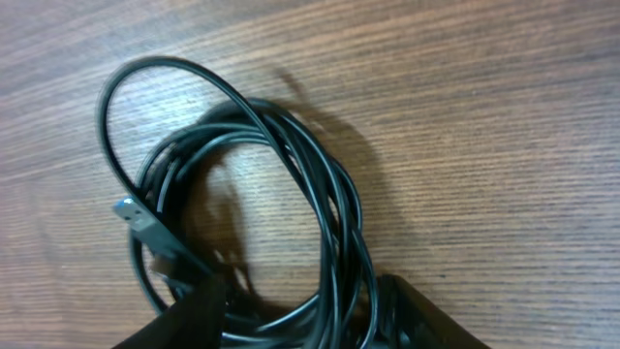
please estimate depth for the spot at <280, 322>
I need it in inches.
5.1 inches
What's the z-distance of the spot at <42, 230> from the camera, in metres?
0.182 metres
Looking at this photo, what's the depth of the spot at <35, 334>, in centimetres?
19.3 centimetres
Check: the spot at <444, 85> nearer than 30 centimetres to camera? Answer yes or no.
yes
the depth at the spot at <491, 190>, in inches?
4.6 inches
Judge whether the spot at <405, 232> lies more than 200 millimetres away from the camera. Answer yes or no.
no
